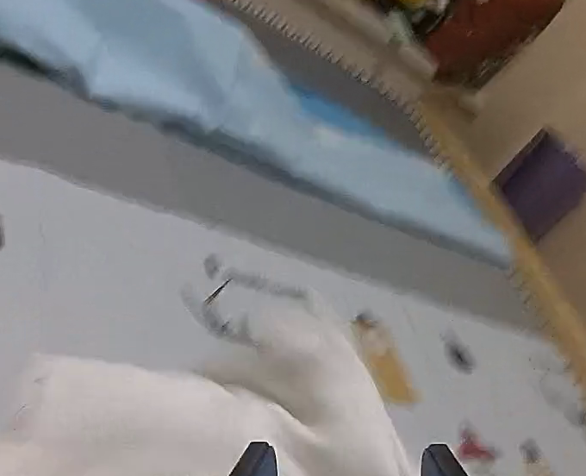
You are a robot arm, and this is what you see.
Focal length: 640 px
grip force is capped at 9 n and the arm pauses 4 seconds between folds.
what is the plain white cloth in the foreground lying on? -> a pale surface with printed pictures
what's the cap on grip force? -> 9 n
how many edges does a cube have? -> twelve
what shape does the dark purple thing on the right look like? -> roughly rectangular
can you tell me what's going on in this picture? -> it's a blurry, tilted view of a pale surface with small printed pictures, with a plain white cloth in front, a light blue cloth further back and two dark gripper tips at the bottom edge.
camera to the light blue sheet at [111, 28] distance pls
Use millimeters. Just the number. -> 708
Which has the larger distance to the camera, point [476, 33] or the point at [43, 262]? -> point [476, 33]
